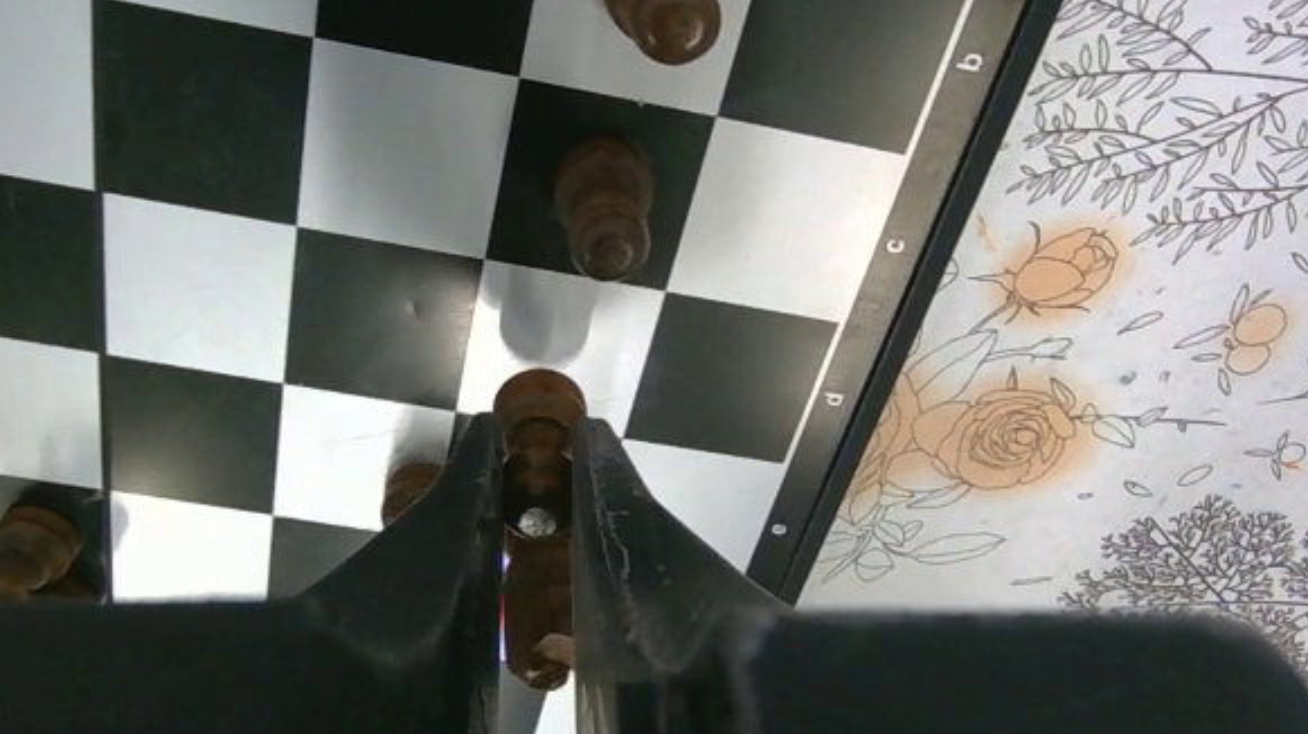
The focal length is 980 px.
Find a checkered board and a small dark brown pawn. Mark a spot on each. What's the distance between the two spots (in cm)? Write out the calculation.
Checkered board: pixel (106, 64), depth ≈ 14.7 cm
Small dark brown pawn: pixel (602, 183), depth ≈ 14.8 cm
Offset across the image ≈ 7.8 cm
Depth offset = 14.8 - 14.7 = 0.1 cm
Total distance = sqrt(offset across the image^2 + depth offset^2) = sqrt(7.8^2 + 0.1^2) = 7.8 cm
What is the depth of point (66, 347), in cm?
17.2
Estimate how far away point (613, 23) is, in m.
0.146
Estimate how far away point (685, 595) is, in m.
0.079
